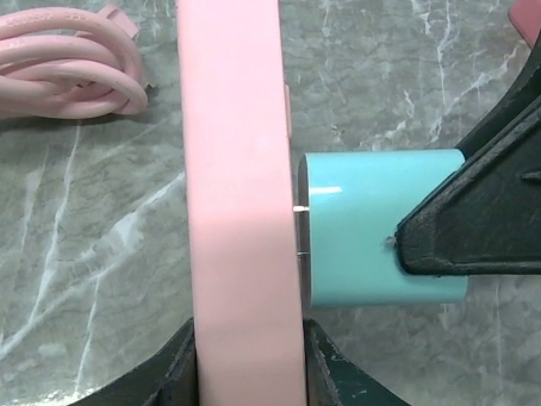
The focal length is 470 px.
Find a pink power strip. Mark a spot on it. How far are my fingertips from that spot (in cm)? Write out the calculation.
Where the fingertips would meet: at (262, 328), depth ≈ 14.9 cm
Pink power strip: at (241, 162), depth ≈ 11.6 cm
Ahead = object depth - fingertip depth = 11.6 - 14.9 = -3.3 cm
Right of the fingertips ≈ -0.4 cm
Down from the fingertips ≈ -4.5 cm
Distance = √(ahead² + right² + down²) = √((-3.3)² + (-0.4)² + (-4.5)²) = 5.6 cm
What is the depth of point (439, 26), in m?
0.307
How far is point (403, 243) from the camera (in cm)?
11.5
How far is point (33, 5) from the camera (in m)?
0.230
